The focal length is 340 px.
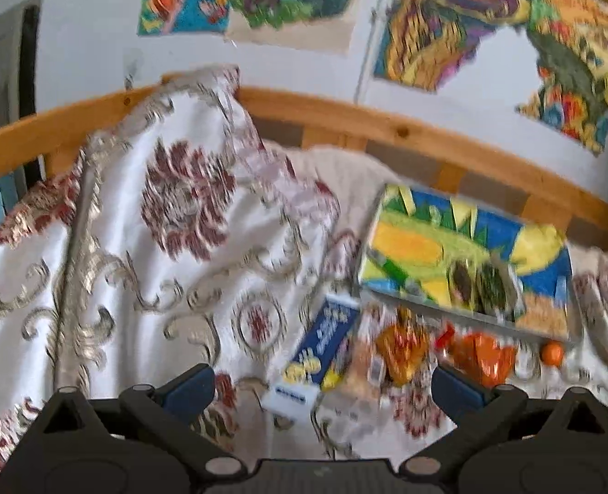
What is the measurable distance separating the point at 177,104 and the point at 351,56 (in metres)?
0.346

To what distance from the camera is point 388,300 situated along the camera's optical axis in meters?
0.418

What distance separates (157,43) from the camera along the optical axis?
2.098 feet

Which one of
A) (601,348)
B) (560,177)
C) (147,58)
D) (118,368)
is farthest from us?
(147,58)

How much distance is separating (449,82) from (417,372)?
53.3 cm

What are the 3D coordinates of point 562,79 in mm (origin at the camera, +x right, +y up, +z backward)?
(506, 361, -476)

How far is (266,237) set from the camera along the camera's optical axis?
42.6cm

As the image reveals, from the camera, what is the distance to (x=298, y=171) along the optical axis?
0.551 m

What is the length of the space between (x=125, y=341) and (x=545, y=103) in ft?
2.549

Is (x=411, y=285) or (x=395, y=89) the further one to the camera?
(x=395, y=89)

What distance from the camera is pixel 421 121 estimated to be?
1.845 ft

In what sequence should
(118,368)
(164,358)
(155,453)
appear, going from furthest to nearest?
(164,358)
(118,368)
(155,453)

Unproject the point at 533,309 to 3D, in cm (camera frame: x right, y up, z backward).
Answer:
(33.2, -8.2, -40.7)

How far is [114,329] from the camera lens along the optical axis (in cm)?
21.8

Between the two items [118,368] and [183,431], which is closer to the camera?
[183,431]

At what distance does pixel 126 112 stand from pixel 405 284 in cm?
51.7

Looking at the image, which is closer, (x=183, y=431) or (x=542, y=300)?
(x=183, y=431)

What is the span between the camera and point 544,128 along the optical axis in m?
0.539

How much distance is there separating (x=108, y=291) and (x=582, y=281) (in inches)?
25.87

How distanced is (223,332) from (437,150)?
1.587ft

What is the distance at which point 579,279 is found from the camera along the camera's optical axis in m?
0.444

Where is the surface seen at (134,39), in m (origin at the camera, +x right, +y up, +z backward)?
(-0.415, 0.516, -0.641)

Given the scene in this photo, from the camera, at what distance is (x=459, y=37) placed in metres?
0.511
